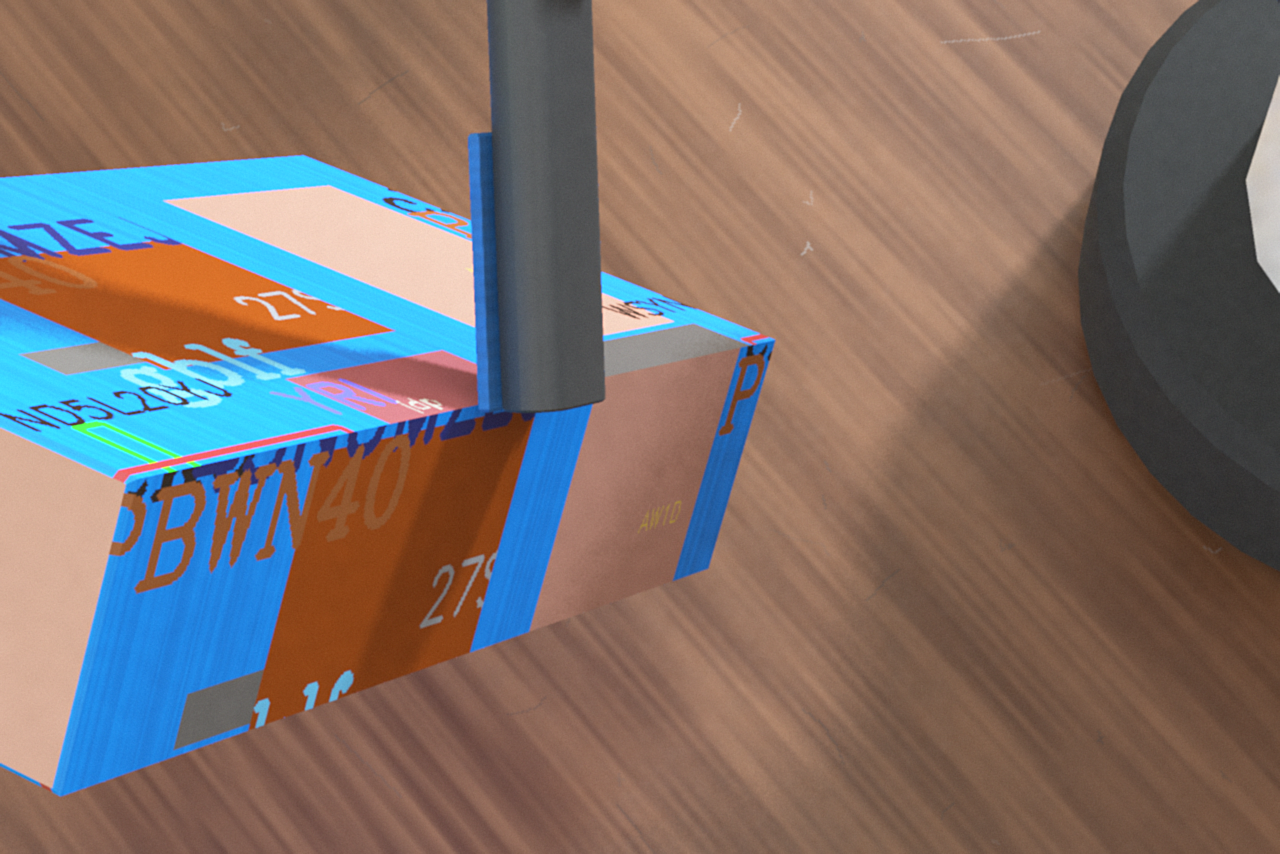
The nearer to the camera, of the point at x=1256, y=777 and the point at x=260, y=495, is the point at x=260, y=495.
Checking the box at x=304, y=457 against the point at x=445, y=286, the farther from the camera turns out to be the point at x=445, y=286.
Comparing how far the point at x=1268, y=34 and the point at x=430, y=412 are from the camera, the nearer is the point at x=430, y=412.
